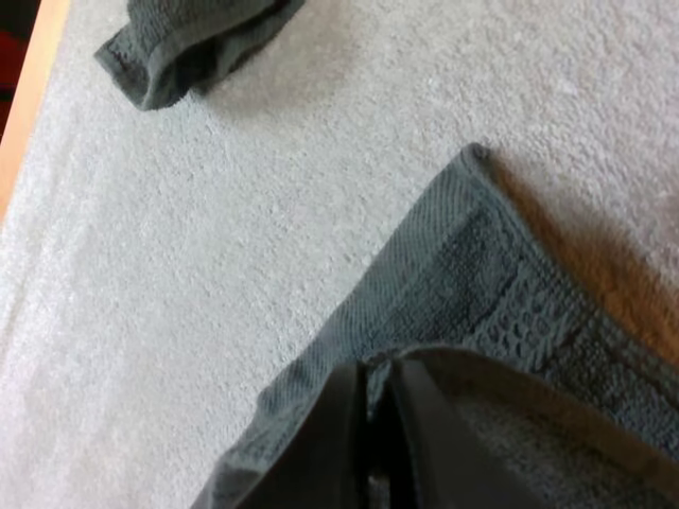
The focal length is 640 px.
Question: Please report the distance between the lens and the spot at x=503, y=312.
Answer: 8.4 in

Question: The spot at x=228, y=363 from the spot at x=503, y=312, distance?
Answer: 5.7 in

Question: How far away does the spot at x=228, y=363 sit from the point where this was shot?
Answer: 12.1 in

